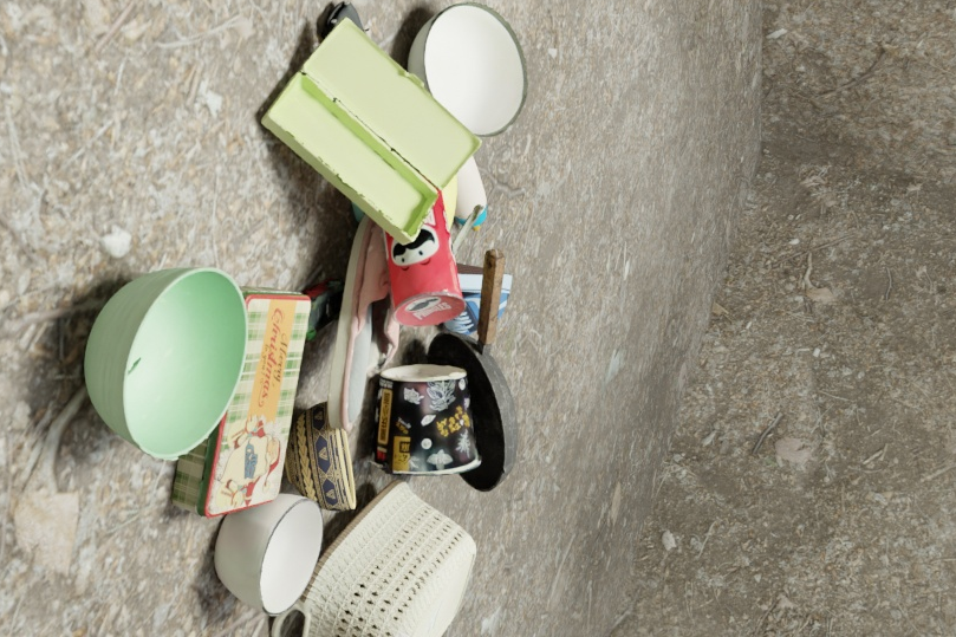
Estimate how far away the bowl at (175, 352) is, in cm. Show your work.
Edges: (168, 269), (168, 460)
True size parallel to the image plane ~ 14.9 cm
Apparent size = 460 - 269 = 191 px
Focal length ~ 1080 px
Depth = focal length * true size / apparent size = 1080 * 14.9 / 191 = 84.3 cm
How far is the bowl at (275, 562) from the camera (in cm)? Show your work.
Edges: (278, 494), (278, 614)
True size parallel to the image plane ~ 11.7 cm
Apparent size = 614 - 494 = 120 px
Depth = focal length * true size / apparent size = 1080 * 11.7 / 120 = 105.3 cm
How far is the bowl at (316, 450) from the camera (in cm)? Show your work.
Edges: (316, 404), (327, 510)
True size parallel to the image plane ~ 11.0 cm
Apparent size = sqrt((327 - 316)**2 + (510 - 404)**2) = 107 px
Depth = focal length * true size / apparent size = 1080 * 11.0 / 107 = 111.0 cm
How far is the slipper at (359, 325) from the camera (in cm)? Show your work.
Edges: (378, 226), (348, 432)
True size parallel to the image plane ~ 21.6 cm
Apparent size = sqrt((378 - 348)**2 + (432 - 226)**2) = 208 px
Depth = focal length * true size / apparent size = 1080 * 21.6 / 208 = 112.2 cm
